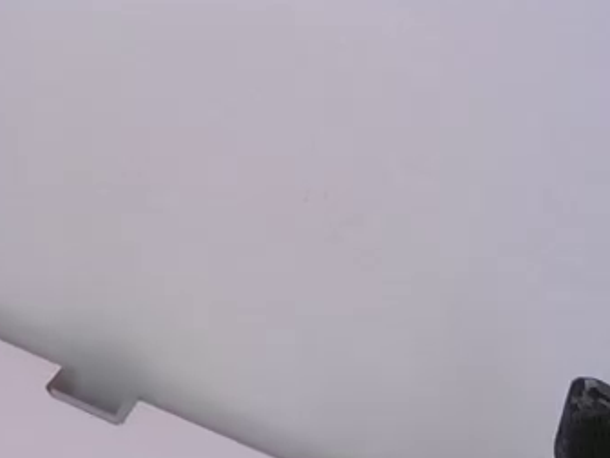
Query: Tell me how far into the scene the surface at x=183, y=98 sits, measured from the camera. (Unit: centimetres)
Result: about 45.6cm
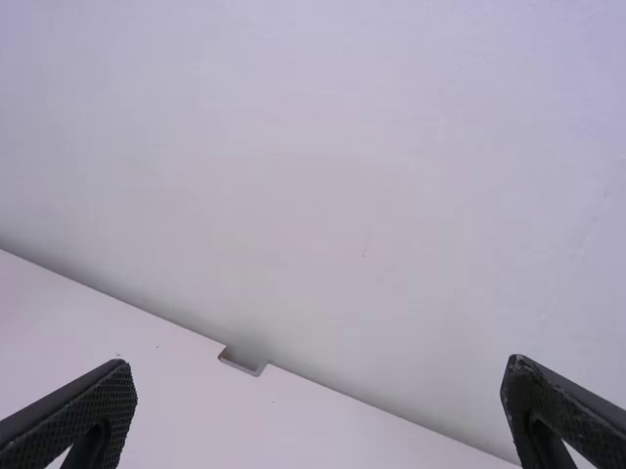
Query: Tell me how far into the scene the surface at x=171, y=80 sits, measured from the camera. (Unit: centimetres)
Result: about 46.9cm
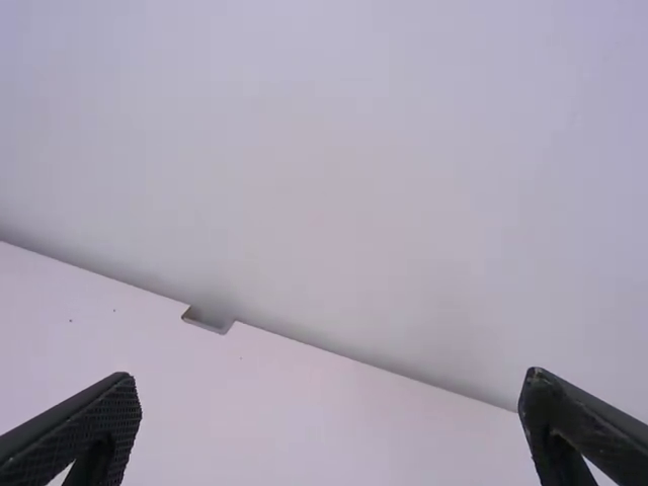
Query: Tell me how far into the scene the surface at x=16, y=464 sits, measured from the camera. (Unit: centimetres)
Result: about 6.1cm
